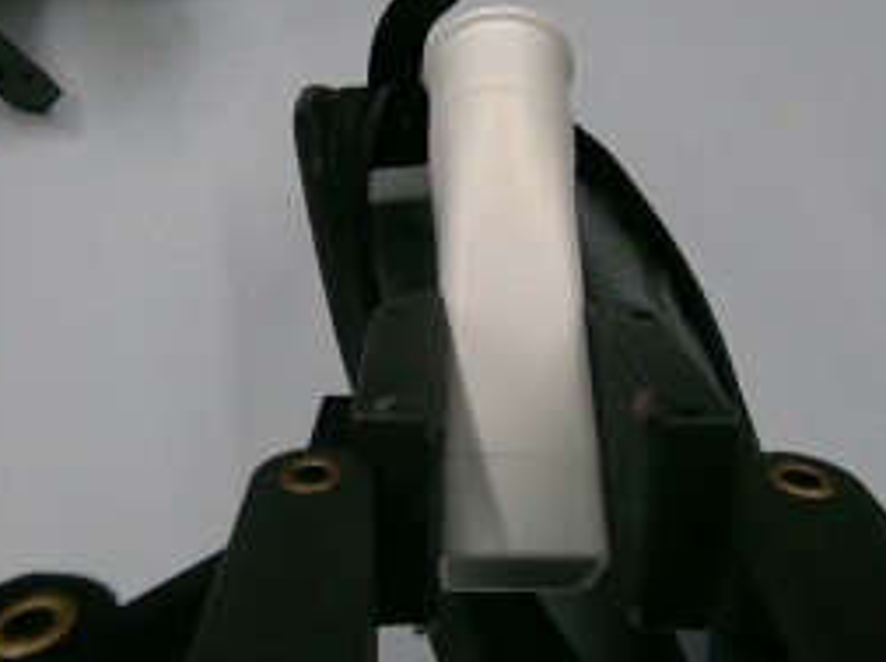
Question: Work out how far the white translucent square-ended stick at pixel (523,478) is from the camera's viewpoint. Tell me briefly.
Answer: That's 0.087 m.

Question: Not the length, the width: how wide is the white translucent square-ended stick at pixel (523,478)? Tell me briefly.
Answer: My estimate is 0.018 m.

